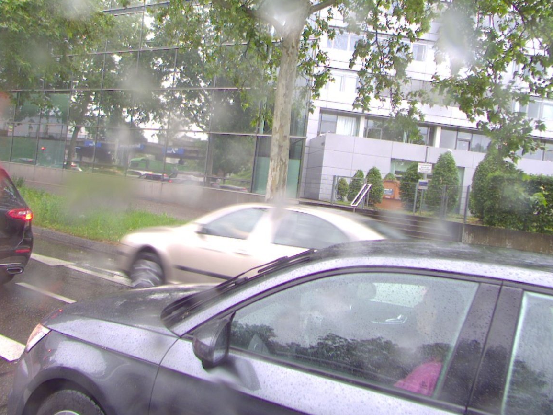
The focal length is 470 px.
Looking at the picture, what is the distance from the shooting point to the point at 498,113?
28.3 ft

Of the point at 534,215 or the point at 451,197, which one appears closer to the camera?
the point at 534,215

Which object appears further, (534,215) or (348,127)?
(348,127)

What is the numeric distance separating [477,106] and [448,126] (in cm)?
3935

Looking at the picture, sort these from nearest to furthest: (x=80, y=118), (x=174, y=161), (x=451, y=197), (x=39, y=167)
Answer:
(x=451, y=197), (x=174, y=161), (x=39, y=167), (x=80, y=118)

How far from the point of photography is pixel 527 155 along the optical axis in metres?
8.80

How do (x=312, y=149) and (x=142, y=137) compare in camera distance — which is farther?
(x=312, y=149)

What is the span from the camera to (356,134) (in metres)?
46.0

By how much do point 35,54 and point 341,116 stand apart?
32984 millimetres

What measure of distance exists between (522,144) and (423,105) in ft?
11.3

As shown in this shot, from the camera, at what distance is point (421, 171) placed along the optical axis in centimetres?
2161

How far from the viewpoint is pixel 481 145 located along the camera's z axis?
157 feet

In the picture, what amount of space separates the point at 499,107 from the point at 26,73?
16.4 meters

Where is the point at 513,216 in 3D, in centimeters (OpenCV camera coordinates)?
(778, 29, 1614)

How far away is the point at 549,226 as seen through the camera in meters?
15.9

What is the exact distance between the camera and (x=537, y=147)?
349 inches

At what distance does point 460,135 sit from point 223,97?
2671 centimetres

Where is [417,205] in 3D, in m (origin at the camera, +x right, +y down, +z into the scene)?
(6.85, -0.12, 23.54)

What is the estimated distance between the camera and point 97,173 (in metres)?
25.2

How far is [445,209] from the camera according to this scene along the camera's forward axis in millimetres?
18962

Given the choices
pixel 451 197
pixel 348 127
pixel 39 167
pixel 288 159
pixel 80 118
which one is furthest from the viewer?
pixel 348 127

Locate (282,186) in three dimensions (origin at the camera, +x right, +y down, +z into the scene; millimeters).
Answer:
(124, -436, 9951)

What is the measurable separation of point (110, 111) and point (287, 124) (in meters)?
30.9
